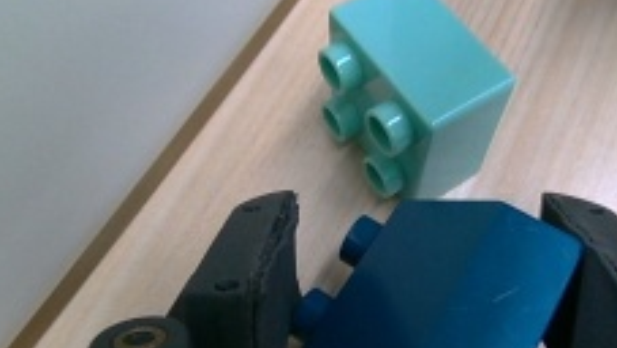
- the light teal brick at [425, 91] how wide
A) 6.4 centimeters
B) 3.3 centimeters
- B
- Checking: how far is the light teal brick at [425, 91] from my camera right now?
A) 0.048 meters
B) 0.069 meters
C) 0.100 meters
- C
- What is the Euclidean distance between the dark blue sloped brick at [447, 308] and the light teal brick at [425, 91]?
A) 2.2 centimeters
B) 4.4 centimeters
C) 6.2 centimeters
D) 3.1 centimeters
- B
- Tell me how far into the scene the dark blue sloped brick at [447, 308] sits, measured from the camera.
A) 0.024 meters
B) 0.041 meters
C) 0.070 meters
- C
